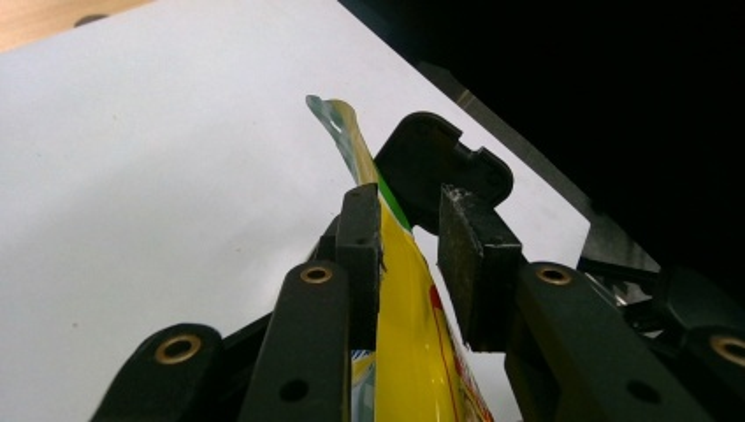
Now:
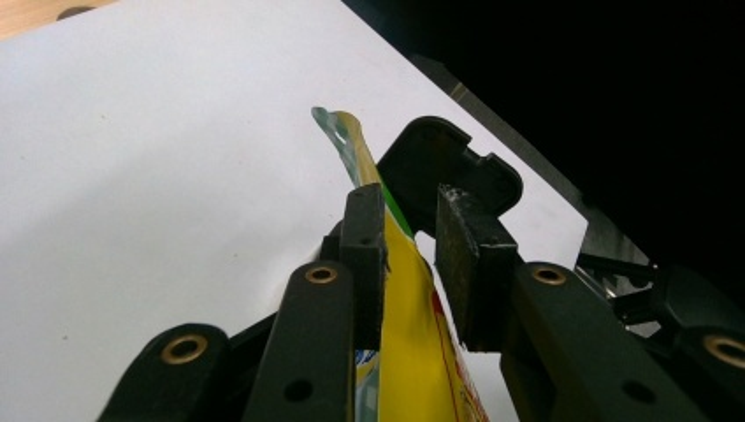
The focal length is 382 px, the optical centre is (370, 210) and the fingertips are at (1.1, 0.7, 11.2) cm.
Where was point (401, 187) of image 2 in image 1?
[398, 182]
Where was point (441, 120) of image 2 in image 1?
[432, 115]
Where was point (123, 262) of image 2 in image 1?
[131, 256]
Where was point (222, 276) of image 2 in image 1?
[225, 271]
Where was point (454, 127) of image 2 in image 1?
[445, 122]
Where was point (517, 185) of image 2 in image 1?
[507, 178]
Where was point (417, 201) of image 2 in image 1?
[414, 196]
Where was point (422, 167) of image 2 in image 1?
[418, 163]
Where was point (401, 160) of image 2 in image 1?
[397, 156]
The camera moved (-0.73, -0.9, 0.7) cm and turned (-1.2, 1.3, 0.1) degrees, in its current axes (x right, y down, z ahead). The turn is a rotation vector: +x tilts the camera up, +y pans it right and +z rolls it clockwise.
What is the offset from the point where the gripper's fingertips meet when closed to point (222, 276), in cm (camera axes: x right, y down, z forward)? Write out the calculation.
Match in image 1: (225, 271)
Lens distortion: small, but there's too little parallax to triangulate reliably
Depth ≈ 27.1 cm
Right of the camera ≈ -10.6 cm
Down from the camera ≈ 4.8 cm
Offset = (right, down, depth) - fingertips = (-10.6, 4.8, 27.1) - (1.1, 0.7, 11.2) = (-11.7, 4.1, 15.9) cm
Between the fingers? no
